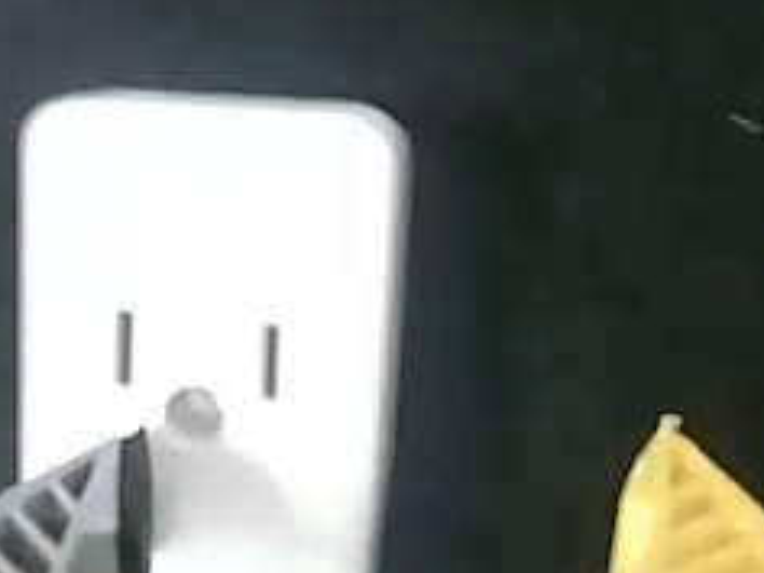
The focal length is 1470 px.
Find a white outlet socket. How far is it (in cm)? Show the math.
Location: (212, 241)
Edges: (21, 427), (390, 427)
Apparent size = 390 - 21 = 369 px
Real size ~ 3.3 cm
Depth = focal length * real size / apparent size = 1470 * 3.3 / 369 = 13.1 cm
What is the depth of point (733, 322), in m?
0.133
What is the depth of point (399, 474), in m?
0.138
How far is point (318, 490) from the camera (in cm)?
12.8
